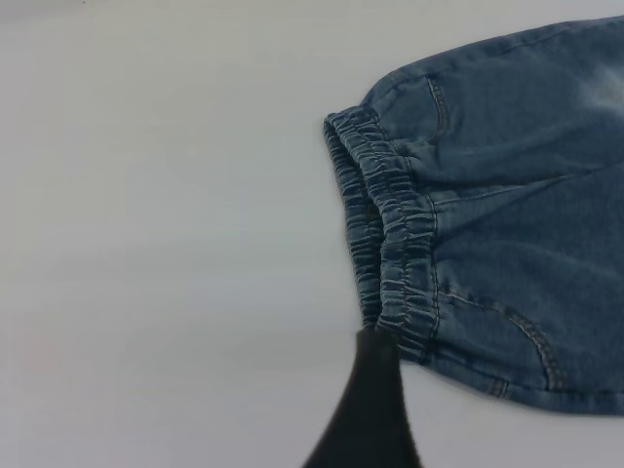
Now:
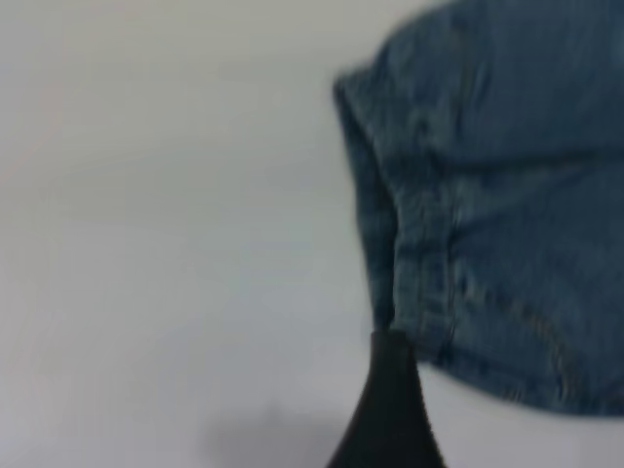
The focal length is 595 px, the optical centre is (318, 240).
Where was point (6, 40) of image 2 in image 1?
[46, 86]
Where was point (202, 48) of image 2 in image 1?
[214, 92]
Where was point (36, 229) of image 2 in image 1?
[55, 232]
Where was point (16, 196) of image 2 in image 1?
[40, 205]
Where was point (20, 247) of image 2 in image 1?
[39, 247]
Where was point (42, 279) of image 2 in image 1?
[56, 274]
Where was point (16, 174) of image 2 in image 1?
[42, 187]
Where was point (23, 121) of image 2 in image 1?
[54, 146]
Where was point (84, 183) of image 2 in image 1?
[102, 195]
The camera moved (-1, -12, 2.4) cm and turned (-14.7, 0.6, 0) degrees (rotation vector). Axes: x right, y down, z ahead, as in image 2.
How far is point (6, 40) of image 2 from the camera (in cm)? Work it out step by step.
Same point in image 1: (46, 86)
Lens distortion: small
With the camera's turn undone = (46, 86) rotated by (14.7, -0.6, 0) degrees = (8, -94)
Shift in y = -94 − 40 = -134 px
Pixels from centre = -94 − 240 = -334 px
Depth = (focal length × move down − pixels from centre × move ahead) ÷ shift = (595 × (-12) − (-334) × 2.4) ÷ (-134) = (-7140 − (-801.6)) ÷ (-134) = -6338.4 ÷ (-134) = 47.3 cm
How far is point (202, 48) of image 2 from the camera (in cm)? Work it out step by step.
Same point in image 1: (214, 92)
Lens distortion: small
With the camera's turn undone = (214, 92) rotated by (14.7, -0.6, 0) degrees = (196, -86)
Shift in y = -86 − 48 = -134 px
Pixels from centre = -86 − 240 = -326 px
Depth = (focal length × move down − pixels from centre × move ahead) ÷ shift = (595 × (-12) − (-326) × 2.4) ÷ (-134) = (-7140 − (-782.4)) ÷ (-134) = -6357.6 ÷ (-134) = 47.4 cm
